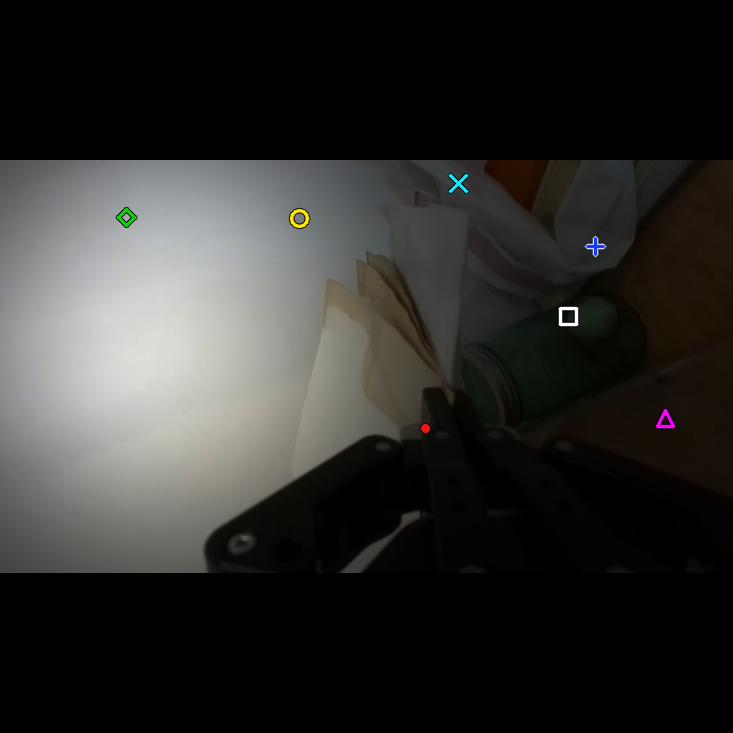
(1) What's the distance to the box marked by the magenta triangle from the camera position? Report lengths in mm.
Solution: 210
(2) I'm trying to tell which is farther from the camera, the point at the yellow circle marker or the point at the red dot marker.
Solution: point at the yellow circle marker
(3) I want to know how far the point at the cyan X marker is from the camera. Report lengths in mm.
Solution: 442
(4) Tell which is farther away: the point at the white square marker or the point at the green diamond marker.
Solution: point at the green diamond marker
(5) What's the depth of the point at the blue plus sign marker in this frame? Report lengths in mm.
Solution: 370
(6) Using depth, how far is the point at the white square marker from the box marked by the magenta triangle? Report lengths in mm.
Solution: 214
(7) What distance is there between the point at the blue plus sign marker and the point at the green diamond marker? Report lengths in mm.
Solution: 528
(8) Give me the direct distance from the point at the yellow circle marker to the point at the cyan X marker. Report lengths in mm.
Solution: 212
